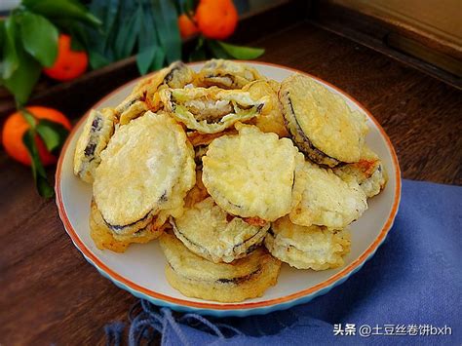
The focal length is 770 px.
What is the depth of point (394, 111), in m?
0.74
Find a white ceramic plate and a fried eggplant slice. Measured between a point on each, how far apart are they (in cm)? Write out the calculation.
White ceramic plate: pixel (152, 257), depth ≈ 54.6 cm
Fried eggplant slice: pixel (144, 173), depth ≈ 52.2 cm
Offset in the image plane ≈ 6.0 cm
Depth offset = 54.6 - 52.2 = 2.4 cm
Straight-line distance = √(offset in the image plane² + depth offset²) = √(6.0² + 2.4²) = 6.5 cm
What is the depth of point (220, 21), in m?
0.81
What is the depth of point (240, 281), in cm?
51.4
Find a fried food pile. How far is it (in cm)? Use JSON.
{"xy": [229, 176], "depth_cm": 50.4}
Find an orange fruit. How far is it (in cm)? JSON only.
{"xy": [67, 61], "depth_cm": 75.0}
